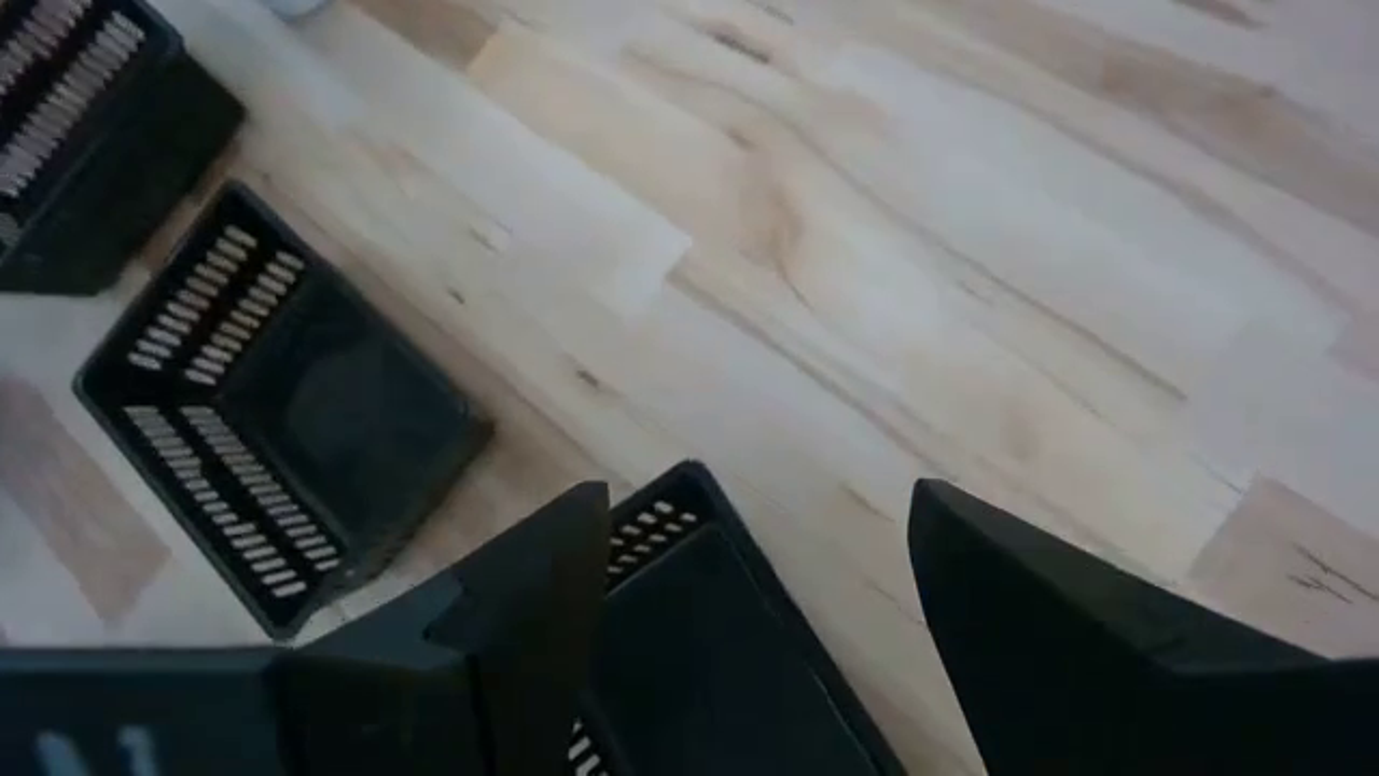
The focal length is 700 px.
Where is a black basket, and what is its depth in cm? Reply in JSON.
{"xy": [298, 434], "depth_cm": 32.4}
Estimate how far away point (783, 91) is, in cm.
29.5
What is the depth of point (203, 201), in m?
0.362
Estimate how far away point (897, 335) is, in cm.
26.8
